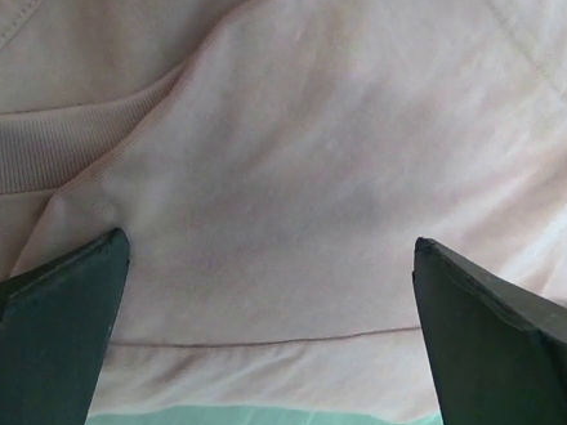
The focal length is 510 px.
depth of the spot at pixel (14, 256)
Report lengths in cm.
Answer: 14.1 centimetres
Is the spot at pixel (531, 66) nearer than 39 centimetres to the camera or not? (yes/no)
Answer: yes
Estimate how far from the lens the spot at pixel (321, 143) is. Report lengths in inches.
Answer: 6.3 inches
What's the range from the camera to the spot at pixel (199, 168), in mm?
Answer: 147 millimetres
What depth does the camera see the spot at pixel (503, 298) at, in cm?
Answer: 9.6 centimetres
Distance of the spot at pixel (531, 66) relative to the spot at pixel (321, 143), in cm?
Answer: 8.5 centimetres
